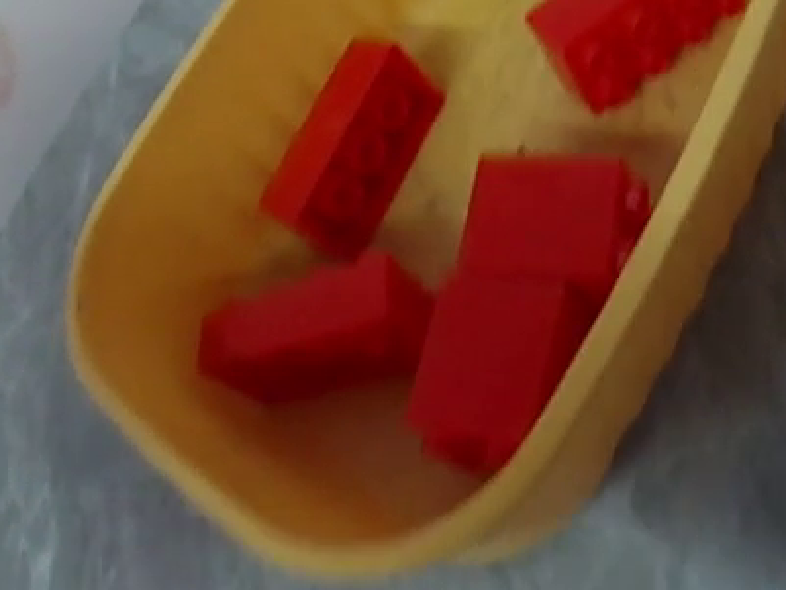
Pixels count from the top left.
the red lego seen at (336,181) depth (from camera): 243 mm
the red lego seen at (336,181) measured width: 36 mm
